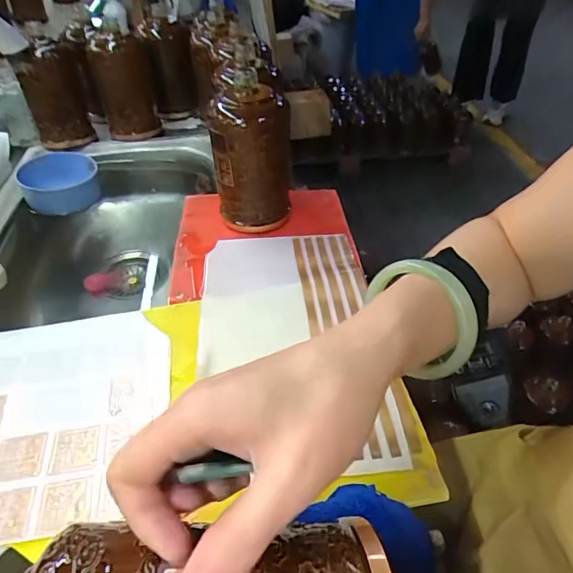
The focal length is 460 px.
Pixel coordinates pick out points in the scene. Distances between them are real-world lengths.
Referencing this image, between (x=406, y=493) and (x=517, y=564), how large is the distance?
8.6 centimetres

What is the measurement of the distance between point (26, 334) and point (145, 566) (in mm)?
339

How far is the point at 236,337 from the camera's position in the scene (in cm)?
43.3

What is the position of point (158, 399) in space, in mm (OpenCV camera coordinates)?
(-109, 96, 392)

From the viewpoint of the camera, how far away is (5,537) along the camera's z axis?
0.320 meters

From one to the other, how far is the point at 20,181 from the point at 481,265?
0.651m

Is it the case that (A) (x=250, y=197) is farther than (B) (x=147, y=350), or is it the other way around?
(A) (x=250, y=197)

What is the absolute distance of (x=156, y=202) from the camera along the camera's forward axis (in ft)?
2.482

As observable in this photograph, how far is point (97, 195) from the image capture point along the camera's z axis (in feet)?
2.335

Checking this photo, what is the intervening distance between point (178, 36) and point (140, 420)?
663 mm

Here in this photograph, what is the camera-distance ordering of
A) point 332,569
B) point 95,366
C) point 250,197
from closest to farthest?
1. point 332,569
2. point 95,366
3. point 250,197

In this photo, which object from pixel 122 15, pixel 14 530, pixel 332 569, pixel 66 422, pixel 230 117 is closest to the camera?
pixel 332 569

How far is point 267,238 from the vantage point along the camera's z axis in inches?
22.44

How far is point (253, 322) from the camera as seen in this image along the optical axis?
1.481 ft

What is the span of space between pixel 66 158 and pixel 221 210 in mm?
294

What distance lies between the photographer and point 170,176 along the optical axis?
32.65 inches

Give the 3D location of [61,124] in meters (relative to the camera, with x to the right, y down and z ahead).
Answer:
(-0.373, -0.269, 0.762)

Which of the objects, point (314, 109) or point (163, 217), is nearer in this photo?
point (163, 217)

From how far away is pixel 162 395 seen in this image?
0.395 m

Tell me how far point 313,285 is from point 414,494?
230mm

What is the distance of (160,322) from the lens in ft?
1.498

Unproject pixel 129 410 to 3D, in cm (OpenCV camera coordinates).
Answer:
(-13.1, 10.4, 38.4)

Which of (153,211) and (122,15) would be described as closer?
(153,211)
